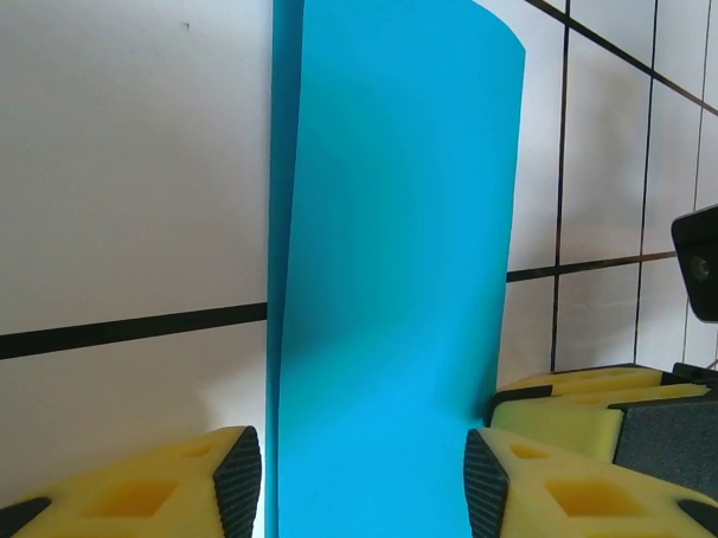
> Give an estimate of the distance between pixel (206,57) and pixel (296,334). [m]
0.062
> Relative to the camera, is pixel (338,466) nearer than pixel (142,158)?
No
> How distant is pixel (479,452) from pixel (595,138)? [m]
0.180
